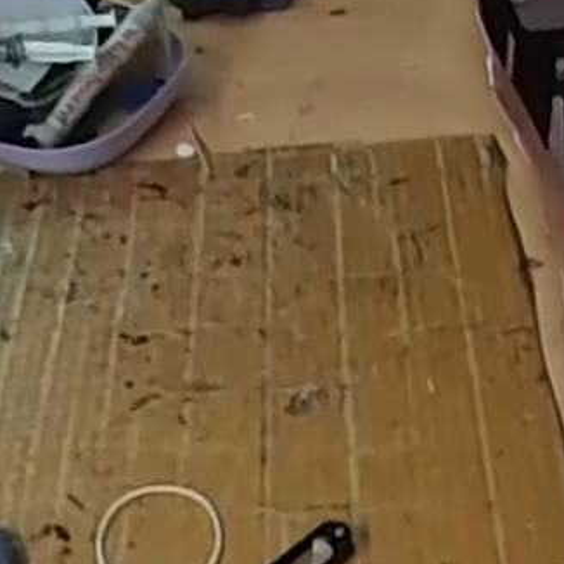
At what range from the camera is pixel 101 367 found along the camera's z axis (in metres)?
0.595

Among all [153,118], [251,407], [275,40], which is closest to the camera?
[251,407]

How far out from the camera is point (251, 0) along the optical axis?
80.2 cm

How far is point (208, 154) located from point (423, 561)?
295 millimetres

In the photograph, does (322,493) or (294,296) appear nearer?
(322,493)

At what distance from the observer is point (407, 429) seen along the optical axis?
55.1cm

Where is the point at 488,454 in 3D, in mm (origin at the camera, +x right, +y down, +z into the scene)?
(94, 78, 536)

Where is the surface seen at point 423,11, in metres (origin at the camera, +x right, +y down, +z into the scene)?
(0.094, -0.181, 0.774)

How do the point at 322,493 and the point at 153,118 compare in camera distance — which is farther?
the point at 153,118

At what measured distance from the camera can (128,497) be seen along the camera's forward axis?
54.1 centimetres

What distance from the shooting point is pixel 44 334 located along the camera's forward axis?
2.005 feet

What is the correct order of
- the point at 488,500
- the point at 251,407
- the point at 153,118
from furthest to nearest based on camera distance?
the point at 153,118
the point at 251,407
the point at 488,500

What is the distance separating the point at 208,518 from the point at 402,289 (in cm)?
16.0

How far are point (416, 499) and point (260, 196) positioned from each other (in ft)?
0.717

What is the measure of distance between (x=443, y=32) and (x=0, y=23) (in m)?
0.280

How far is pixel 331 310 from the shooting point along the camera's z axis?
60.6 centimetres

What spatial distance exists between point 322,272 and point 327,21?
243mm

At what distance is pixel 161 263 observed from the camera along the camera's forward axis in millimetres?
637

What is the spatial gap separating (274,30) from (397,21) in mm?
84

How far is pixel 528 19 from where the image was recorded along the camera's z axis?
1292 mm

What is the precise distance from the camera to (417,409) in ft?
1.830

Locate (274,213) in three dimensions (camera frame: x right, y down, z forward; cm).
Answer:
(-0.4, -3.9, 66.1)
